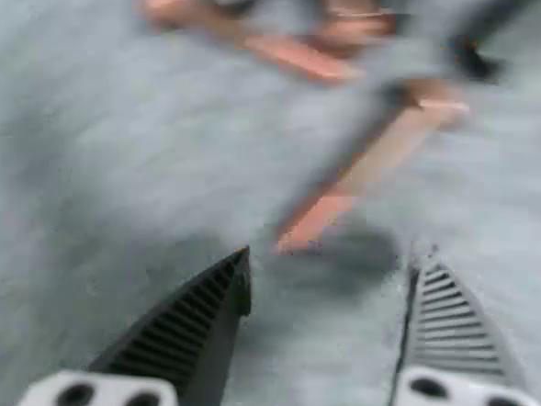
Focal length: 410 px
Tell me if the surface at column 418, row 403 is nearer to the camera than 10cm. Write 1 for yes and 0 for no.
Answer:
1
